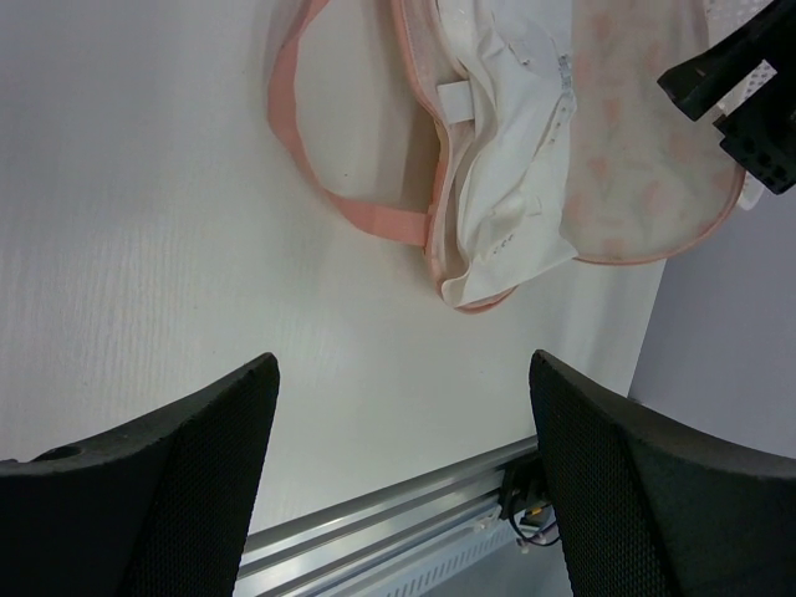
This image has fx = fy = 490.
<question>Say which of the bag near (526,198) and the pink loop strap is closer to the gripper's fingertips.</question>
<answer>the pink loop strap</answer>
